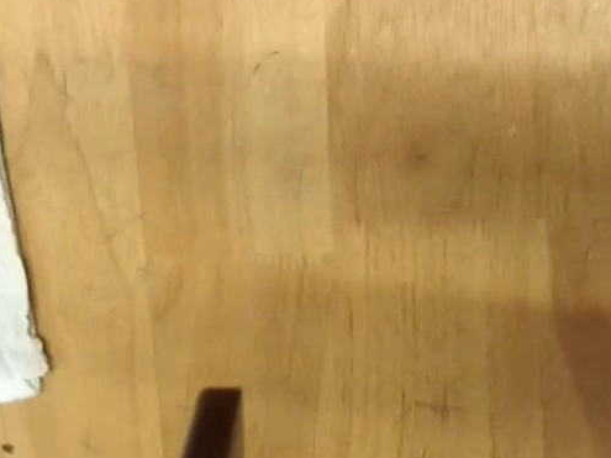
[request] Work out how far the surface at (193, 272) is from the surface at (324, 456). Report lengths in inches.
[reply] 3.4 in.
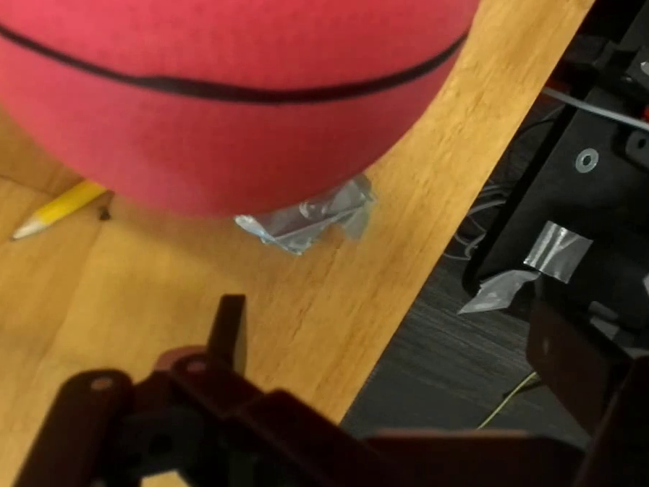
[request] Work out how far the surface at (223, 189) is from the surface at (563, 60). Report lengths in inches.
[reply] 13.7 in.
